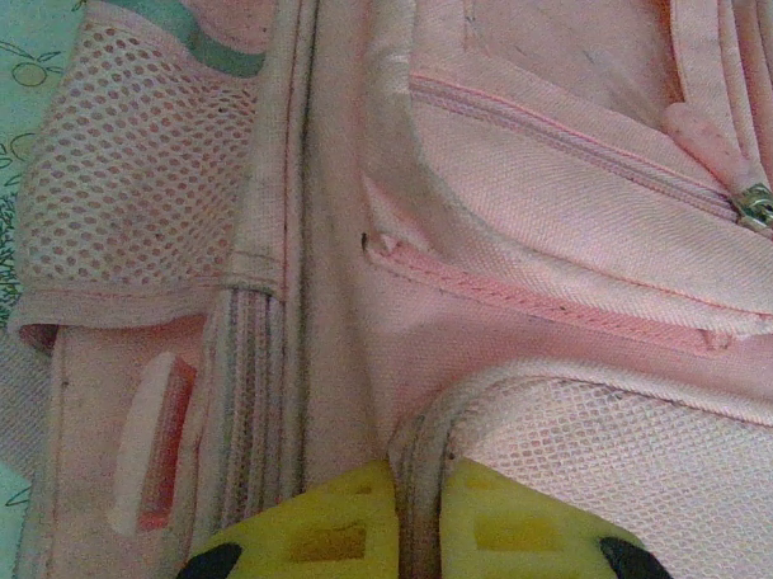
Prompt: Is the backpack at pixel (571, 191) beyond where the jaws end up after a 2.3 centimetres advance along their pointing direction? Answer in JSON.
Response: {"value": true}

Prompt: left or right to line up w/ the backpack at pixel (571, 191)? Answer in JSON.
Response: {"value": "right"}

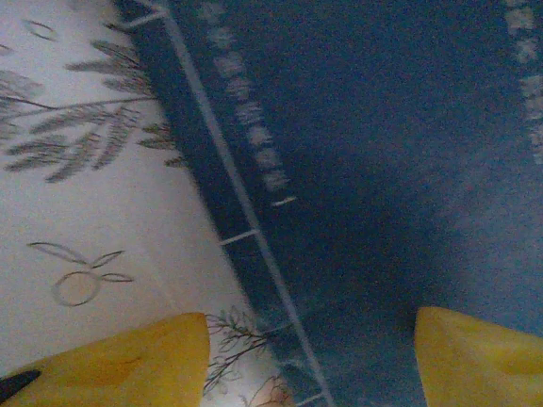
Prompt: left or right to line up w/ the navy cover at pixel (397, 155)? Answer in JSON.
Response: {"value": "right"}

